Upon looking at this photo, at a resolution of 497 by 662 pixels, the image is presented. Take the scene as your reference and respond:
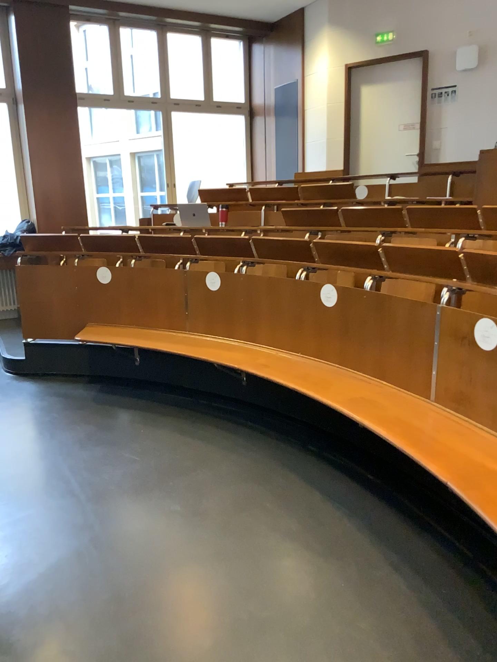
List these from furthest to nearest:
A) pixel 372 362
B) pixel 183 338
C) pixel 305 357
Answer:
pixel 183 338 → pixel 305 357 → pixel 372 362

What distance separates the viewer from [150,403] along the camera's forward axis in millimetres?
4168

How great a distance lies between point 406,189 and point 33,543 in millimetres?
4018

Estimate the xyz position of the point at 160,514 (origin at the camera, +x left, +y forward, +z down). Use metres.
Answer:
(0.42, 2.69, 0.93)

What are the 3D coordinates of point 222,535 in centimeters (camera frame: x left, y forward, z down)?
(11, 252, 97)

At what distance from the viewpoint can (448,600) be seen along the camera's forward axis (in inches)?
81.8

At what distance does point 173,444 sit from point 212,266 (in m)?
1.36

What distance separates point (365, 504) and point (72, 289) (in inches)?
122

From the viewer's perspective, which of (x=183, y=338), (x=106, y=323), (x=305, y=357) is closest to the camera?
(x=305, y=357)

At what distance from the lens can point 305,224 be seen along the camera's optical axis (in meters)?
4.56

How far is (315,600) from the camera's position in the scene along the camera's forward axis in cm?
211

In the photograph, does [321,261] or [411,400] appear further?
[321,261]

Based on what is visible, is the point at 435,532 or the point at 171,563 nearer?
the point at 171,563

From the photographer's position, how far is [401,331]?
290 centimetres

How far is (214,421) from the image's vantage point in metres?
3.82

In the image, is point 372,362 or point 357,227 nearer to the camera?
point 372,362

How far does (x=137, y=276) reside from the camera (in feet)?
14.6

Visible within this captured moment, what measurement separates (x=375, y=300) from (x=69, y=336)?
2917 mm

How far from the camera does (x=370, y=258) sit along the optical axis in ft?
10.7

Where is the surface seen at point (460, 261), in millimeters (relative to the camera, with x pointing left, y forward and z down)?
(-1034, 2670, -303)

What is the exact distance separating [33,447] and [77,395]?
908mm

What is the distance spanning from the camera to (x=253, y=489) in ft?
9.55

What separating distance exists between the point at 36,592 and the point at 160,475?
98 centimetres
